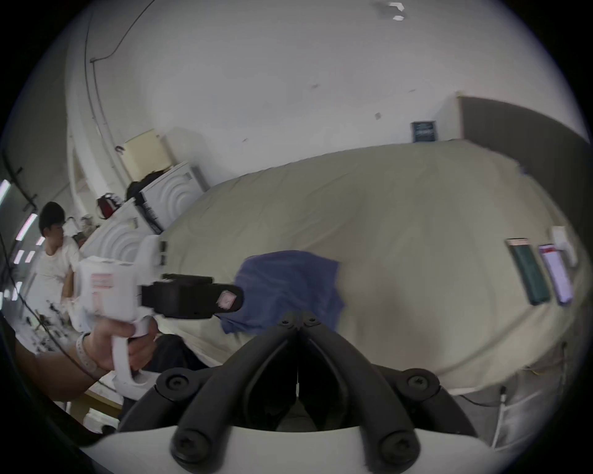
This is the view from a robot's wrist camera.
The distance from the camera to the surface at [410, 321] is 20.8 cm.
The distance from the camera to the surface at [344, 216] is 45.0 cm.
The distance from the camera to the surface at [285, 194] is 68.9 cm.
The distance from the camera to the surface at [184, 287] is 14.8 cm.
